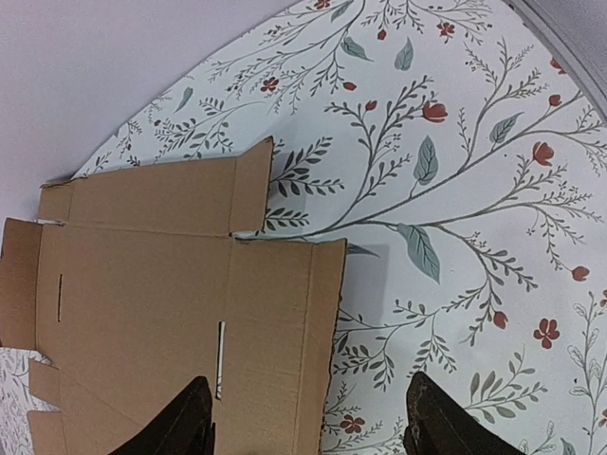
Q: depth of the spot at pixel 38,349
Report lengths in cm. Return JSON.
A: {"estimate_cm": 31.3}
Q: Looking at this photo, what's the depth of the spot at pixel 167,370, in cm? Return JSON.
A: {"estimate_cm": 22.9}
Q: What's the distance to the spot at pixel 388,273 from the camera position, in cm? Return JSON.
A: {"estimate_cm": 18.1}
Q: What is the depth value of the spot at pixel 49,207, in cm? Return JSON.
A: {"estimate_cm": 32.1}
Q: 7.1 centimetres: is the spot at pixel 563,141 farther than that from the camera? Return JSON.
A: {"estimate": true}
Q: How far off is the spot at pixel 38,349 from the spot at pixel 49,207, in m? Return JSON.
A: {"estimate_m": 0.196}
